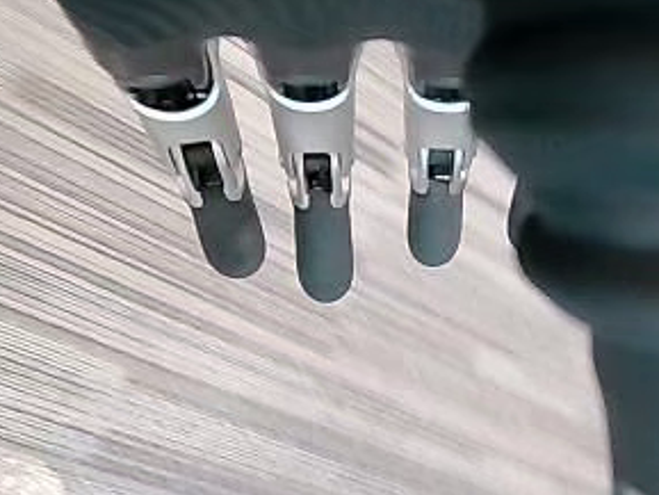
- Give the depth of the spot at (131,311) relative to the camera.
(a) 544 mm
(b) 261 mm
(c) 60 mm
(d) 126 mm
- (a) 544 mm
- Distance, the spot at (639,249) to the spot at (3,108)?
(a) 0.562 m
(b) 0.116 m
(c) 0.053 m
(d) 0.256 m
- (a) 0.562 m
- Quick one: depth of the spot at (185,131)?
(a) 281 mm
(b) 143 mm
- (b) 143 mm
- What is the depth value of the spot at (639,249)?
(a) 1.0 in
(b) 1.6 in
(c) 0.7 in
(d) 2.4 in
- (d) 2.4 in
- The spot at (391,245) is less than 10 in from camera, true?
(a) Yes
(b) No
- (b) No
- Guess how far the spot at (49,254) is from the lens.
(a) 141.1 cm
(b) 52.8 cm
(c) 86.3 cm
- (b) 52.8 cm
